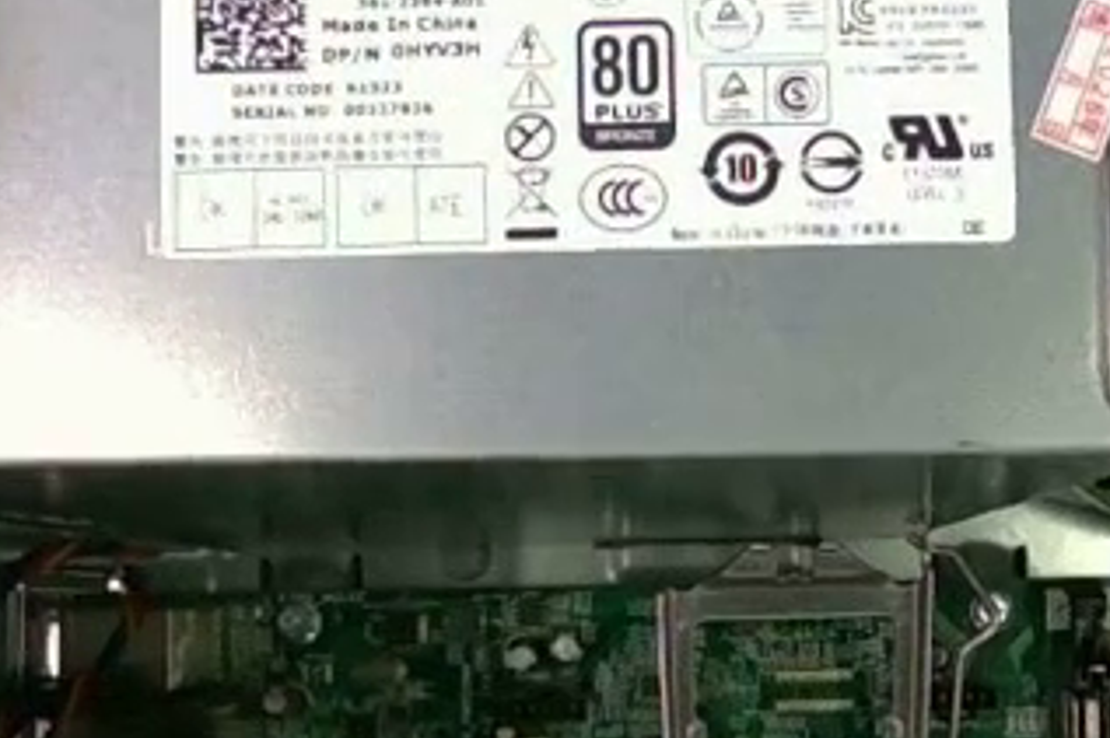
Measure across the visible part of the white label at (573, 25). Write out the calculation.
Actual span ≈ 7.7 cm
Endpoints: (162, 32), (1006, 18)
Span in pixels = √((1006 − 162)² + (32 − 18)²) = 844 px
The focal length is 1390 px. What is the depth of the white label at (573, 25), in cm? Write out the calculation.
Depth = focal length × actual span / span in pixels = 1390 × 7.7 / 844 = 12.7 cm
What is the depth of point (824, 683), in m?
0.27
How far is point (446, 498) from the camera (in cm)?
16.3
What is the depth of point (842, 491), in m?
0.17
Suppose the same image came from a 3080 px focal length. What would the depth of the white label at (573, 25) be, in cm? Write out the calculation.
Depth = focal length × actual span / span in pixels = 3080 × 7.7 / 844 = 28.1 cm
